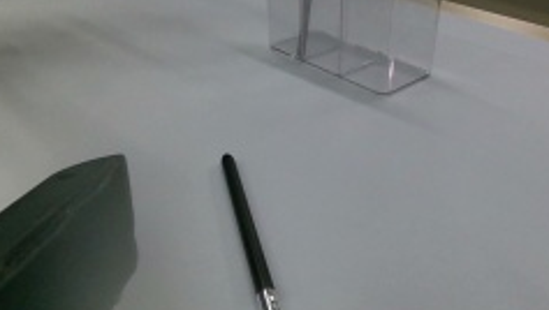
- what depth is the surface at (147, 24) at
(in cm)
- 48.0 centimeters
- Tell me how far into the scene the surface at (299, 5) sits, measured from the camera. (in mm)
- 366 millimeters
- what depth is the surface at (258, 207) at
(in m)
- 0.250 meters
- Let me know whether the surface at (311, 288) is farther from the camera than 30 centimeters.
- no
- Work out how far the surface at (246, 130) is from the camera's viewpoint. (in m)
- 0.311 meters
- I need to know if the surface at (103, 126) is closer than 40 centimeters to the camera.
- yes
